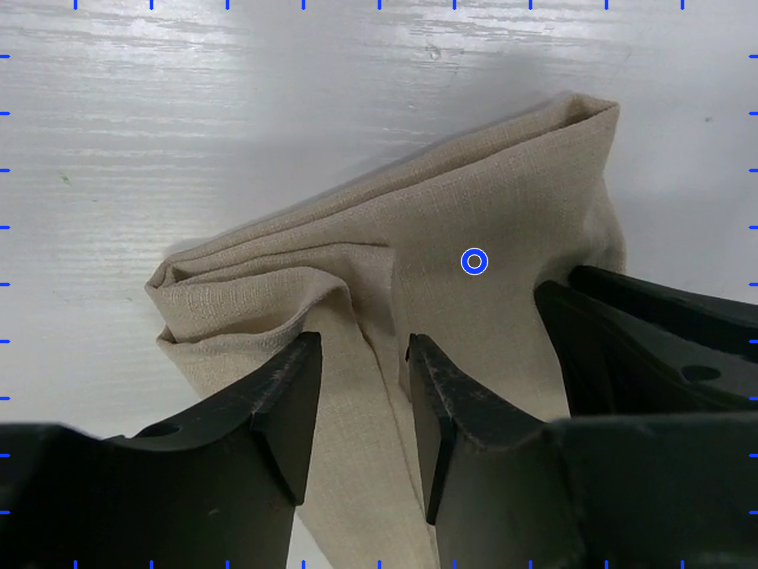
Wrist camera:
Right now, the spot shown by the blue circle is 0.054 m from the gripper tips.
